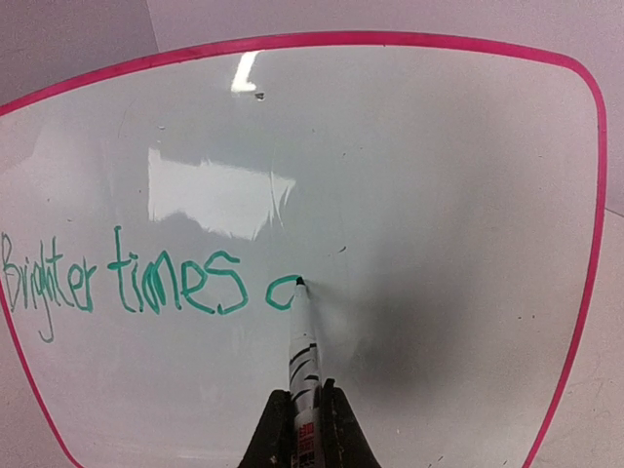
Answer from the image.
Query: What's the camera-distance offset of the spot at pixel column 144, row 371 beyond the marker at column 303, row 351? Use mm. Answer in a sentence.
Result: Along the viewing axis, the spot at pixel column 144, row 371 lies beyond the marker at column 303, row 351 by 52 mm.
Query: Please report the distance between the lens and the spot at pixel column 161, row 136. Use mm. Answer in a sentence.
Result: Relative to the camera, the spot at pixel column 161, row 136 sits at a depth of 122 mm.
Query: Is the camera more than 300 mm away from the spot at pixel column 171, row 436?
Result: no
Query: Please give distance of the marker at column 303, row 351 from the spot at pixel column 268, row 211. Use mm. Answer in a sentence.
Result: The real-world distance between the marker at column 303, row 351 and the spot at pixel column 268, row 211 is approximately 53 mm.
